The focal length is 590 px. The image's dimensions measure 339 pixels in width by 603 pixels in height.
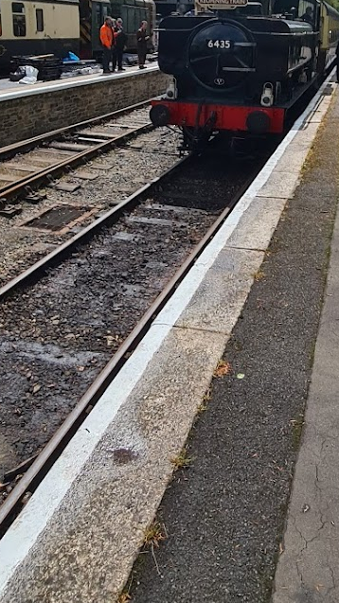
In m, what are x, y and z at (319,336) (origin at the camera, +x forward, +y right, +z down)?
(4.02, 0.99, 0.20)

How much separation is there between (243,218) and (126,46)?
1999 cm

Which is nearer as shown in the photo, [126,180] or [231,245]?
[231,245]

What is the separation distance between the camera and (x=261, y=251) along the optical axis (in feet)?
17.2

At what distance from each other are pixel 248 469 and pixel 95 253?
13.2 feet

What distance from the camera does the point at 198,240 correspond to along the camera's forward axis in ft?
23.0

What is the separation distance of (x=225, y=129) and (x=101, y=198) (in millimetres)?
2265

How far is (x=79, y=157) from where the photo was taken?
9.90 metres

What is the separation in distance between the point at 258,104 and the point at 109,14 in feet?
56.0

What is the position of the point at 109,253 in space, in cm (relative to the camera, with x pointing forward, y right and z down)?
(665, -66, -58)

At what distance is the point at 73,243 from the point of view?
6.62m

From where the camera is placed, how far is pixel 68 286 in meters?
5.93

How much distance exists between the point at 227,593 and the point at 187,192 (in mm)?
6671

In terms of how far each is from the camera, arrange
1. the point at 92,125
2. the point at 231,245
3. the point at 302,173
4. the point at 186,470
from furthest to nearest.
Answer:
the point at 92,125 > the point at 302,173 > the point at 231,245 > the point at 186,470

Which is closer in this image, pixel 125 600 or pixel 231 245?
pixel 125 600

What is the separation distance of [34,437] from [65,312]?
156cm

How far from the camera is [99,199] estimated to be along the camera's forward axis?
333 inches

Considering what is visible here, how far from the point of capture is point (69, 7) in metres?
20.2

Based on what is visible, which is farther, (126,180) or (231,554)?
(126,180)

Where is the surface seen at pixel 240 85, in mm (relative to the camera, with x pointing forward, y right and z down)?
(8586, 1105, -3331)

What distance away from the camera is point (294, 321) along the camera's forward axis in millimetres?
4198

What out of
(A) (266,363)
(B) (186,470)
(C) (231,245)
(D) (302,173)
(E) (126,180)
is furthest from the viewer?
(E) (126,180)

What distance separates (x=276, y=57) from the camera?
26.9ft
